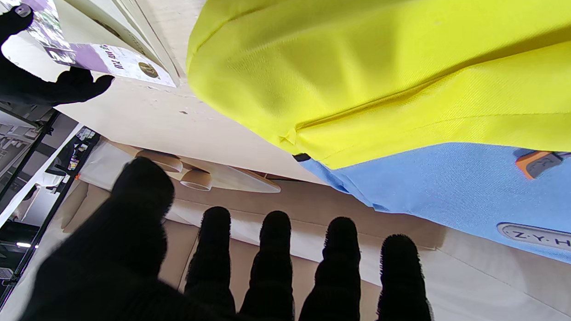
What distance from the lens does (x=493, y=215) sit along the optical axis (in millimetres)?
204

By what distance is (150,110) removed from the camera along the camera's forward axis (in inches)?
20.35

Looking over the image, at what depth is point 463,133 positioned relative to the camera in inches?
6.96

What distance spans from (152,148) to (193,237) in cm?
36.6

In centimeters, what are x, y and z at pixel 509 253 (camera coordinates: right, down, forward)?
(41.0, 17.1, 46.9)

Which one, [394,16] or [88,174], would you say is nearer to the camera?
[394,16]

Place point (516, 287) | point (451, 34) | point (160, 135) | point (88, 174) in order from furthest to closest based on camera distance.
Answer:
point (88, 174) → point (160, 135) → point (516, 287) → point (451, 34)

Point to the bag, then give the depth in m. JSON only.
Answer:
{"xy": [452, 189], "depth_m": 0.221}

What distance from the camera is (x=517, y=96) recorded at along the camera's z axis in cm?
14.0

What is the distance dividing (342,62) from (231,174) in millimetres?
649

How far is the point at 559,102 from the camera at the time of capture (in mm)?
130

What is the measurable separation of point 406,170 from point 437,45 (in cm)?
12.4

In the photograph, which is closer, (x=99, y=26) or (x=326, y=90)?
(x=326, y=90)

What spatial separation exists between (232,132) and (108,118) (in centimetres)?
45.9

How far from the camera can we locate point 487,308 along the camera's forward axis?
1.463 feet

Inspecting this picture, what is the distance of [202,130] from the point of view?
51.6 cm

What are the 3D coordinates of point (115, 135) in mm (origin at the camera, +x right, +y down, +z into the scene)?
(-610, -90, 872)

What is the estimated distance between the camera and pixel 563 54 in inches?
4.62
